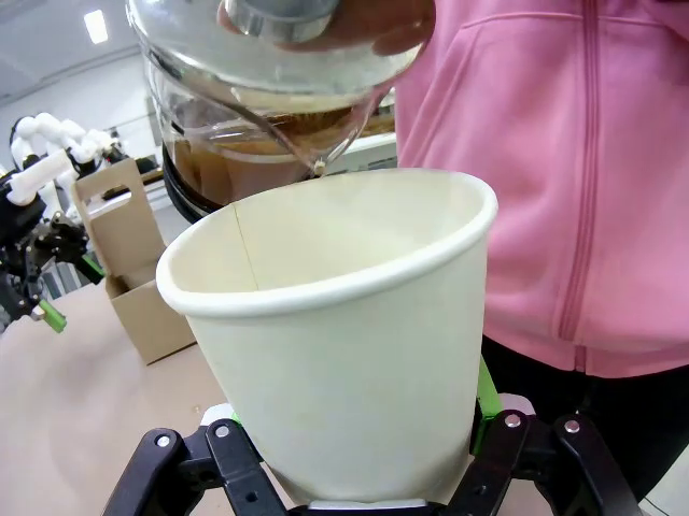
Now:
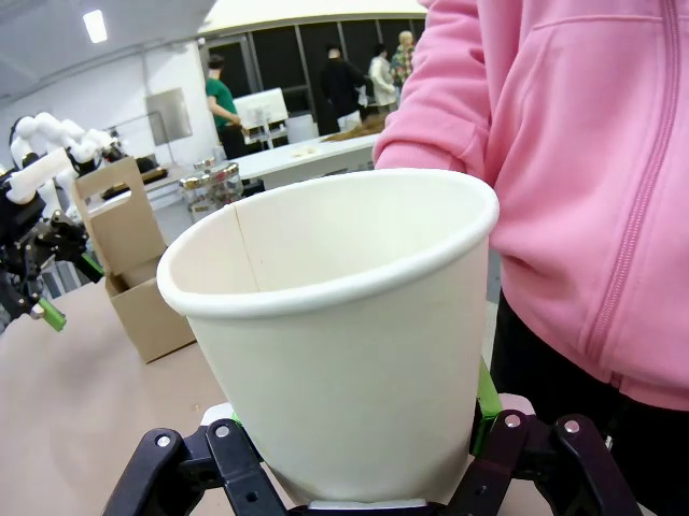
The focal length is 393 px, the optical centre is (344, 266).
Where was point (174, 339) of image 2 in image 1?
[175, 340]
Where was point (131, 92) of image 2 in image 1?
[132, 93]
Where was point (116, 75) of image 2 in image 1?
[117, 76]
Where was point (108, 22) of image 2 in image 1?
[109, 22]
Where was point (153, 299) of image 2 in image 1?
[153, 300]
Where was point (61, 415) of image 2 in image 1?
[62, 416]
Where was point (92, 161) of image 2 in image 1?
[92, 162]
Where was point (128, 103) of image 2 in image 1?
[128, 103]
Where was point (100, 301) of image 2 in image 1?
[100, 302]
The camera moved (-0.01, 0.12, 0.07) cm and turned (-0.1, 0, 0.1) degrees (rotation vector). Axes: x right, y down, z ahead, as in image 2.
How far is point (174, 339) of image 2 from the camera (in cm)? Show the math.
Match in image 1: (175, 340)
Lens distortion: too large to triangulate
Depth ≈ 43.1 cm
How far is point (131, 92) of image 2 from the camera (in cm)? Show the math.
Match in image 1: (132, 93)
Lens distortion: too large to triangulate
Depth ≈ 502.1 cm
